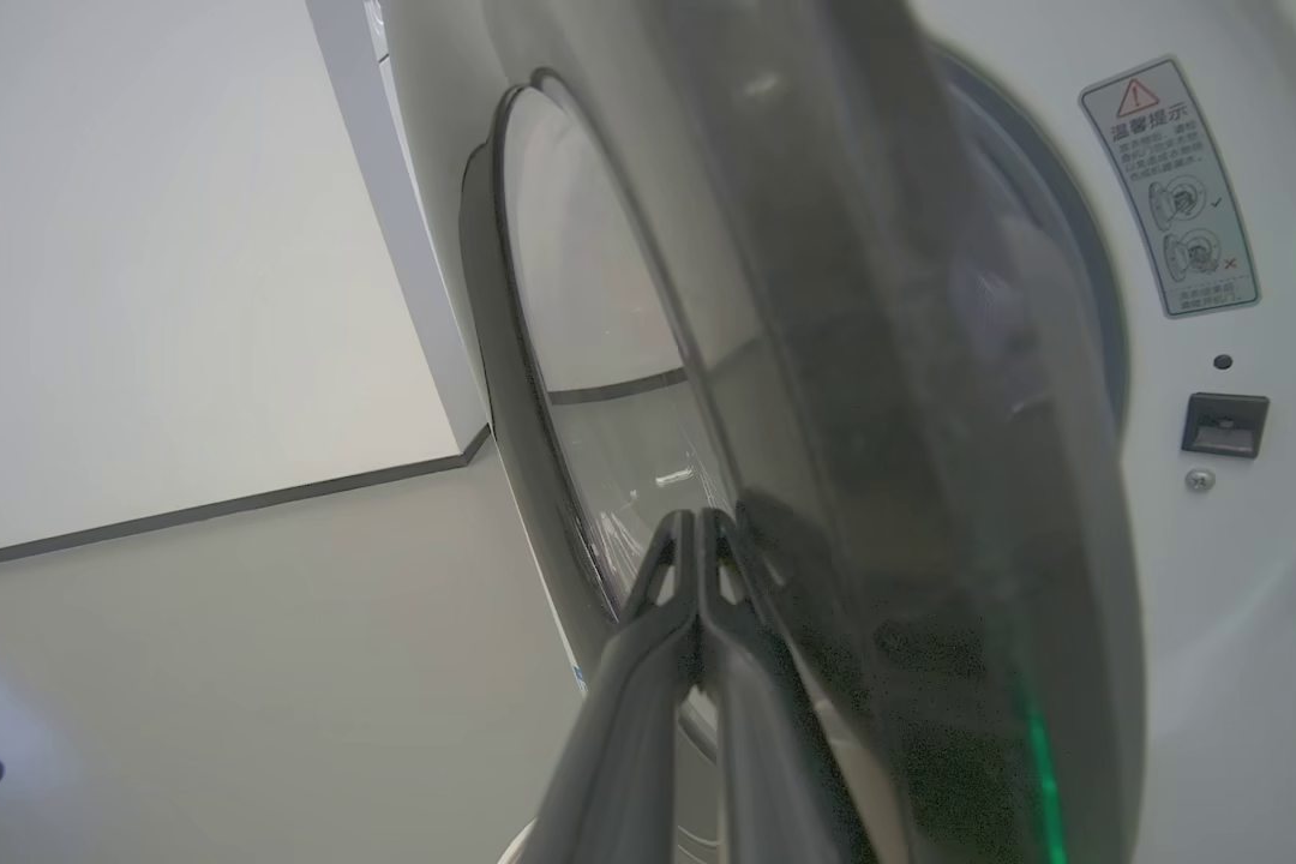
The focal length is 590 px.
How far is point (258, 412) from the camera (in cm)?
146.4
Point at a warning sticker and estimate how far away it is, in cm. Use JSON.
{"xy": [1139, 106], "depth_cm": 16.9}
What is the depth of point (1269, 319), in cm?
16.9
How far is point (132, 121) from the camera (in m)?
1.21
